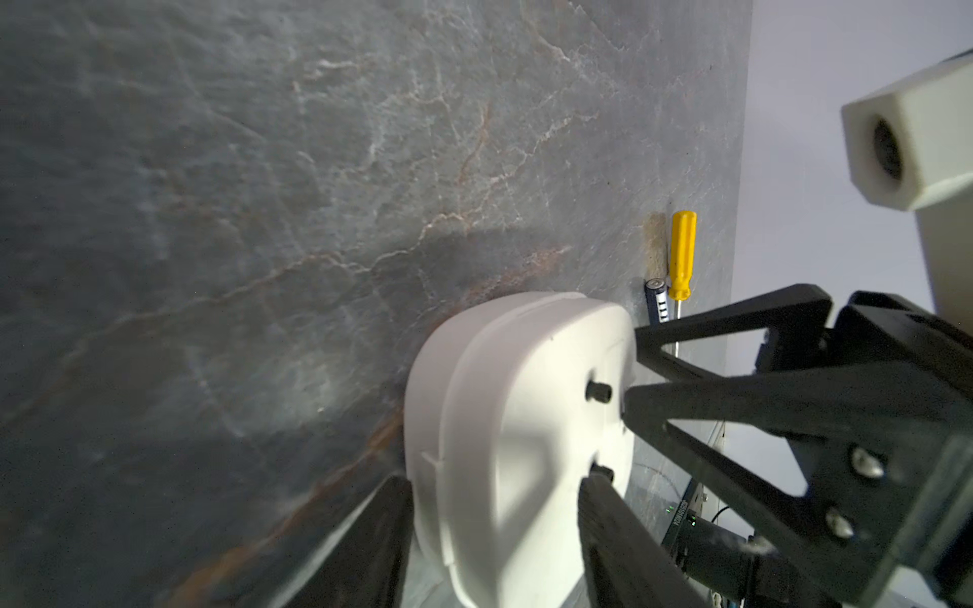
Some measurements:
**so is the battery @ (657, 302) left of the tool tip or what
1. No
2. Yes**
1. No

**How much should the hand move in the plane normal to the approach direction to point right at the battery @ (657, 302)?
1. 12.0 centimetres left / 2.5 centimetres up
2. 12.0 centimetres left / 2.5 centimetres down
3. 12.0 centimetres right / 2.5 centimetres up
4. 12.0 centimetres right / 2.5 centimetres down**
4. 12.0 centimetres right / 2.5 centimetres down

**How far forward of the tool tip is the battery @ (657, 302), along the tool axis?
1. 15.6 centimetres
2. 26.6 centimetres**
1. 15.6 centimetres

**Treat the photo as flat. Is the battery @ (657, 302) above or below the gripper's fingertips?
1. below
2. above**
2. above

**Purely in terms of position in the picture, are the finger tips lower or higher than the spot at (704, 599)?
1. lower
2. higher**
2. higher

